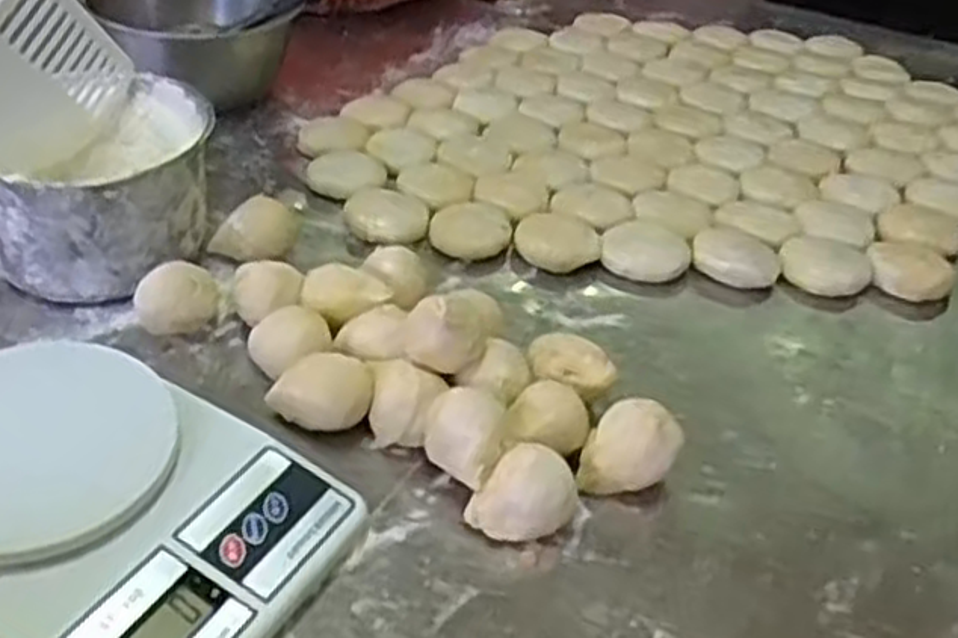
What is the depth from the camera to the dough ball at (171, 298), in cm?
59.7
